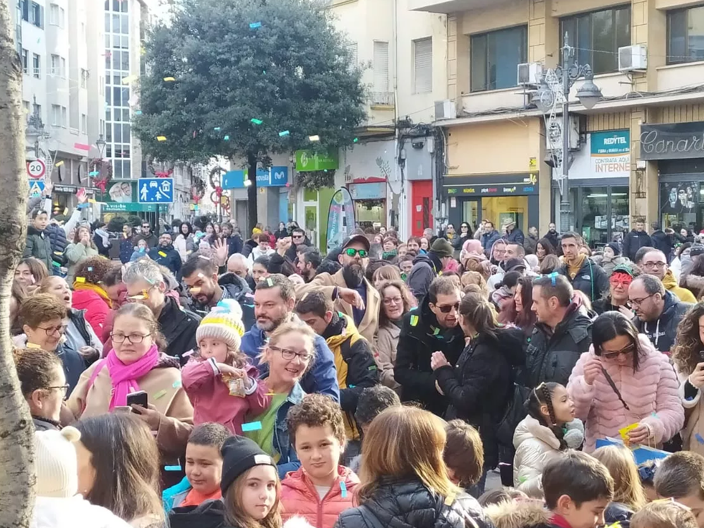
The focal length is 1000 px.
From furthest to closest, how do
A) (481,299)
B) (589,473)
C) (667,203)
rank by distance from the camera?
(667,203) → (481,299) → (589,473)

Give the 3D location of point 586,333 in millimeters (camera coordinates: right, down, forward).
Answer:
(1517, 451, 6426)

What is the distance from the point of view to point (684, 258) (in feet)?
42.6

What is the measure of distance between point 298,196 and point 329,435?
109ft

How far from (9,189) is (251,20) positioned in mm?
29196

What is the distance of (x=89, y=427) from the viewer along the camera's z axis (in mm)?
3694

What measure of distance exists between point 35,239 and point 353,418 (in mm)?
7944

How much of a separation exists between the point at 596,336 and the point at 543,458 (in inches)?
32.0

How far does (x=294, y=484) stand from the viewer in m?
4.36

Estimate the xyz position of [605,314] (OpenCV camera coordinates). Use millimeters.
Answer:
(1444, 285, 5657)

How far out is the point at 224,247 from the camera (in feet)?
45.8

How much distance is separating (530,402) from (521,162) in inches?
893

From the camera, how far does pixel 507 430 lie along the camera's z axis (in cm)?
623

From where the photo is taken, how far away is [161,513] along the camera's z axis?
11.8ft

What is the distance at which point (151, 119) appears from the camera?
105ft

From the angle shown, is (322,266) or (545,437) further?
(322,266)

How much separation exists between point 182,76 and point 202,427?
2785 cm

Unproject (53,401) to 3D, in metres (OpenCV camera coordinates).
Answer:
(-1.26, 0.58, 4.25)

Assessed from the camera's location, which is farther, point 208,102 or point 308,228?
point 308,228

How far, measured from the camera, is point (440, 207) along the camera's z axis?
30.4 meters

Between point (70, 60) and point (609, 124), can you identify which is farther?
point (70, 60)

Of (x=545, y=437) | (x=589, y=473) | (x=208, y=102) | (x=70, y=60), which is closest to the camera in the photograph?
(x=589, y=473)

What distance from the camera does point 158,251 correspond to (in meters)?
15.6
